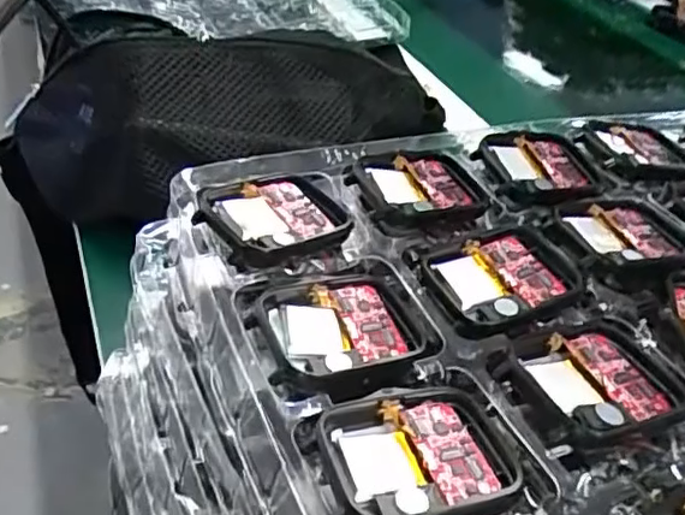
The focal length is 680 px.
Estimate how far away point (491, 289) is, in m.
0.214
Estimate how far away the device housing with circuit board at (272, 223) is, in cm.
22.8
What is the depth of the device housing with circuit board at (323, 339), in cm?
19.6
